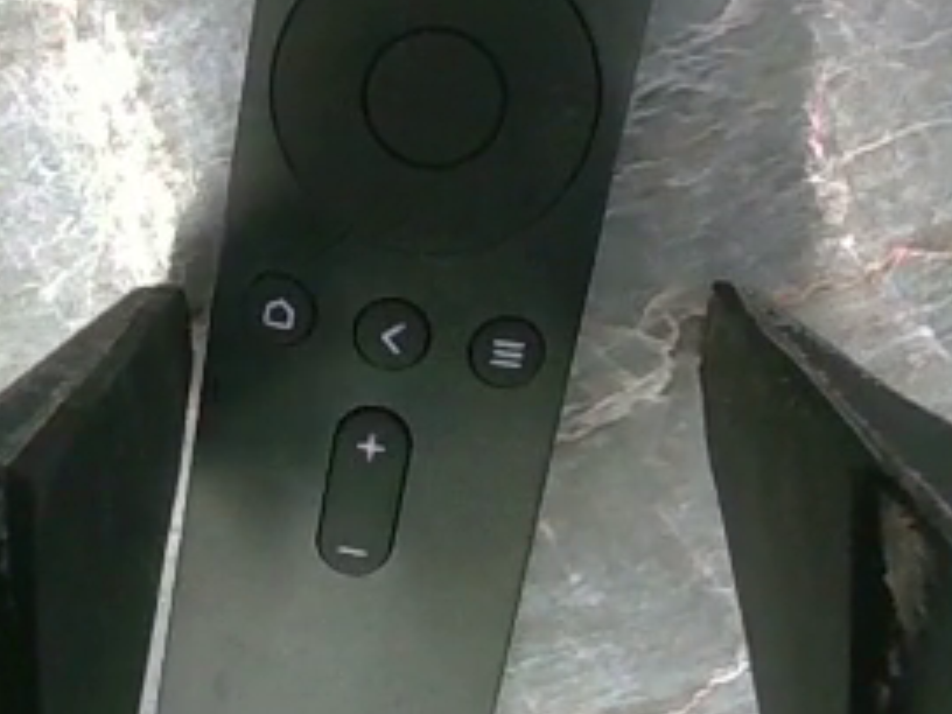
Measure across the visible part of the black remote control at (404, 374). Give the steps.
True size: about 3.7 cm
Endpoints: (211, 339), (562, 404)
Size in pixels = sqrt((562 - 211)^2 + (404 - 339)^2) = 357 px
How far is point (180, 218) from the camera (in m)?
0.152
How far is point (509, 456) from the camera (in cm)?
14.4
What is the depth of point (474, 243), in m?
0.137
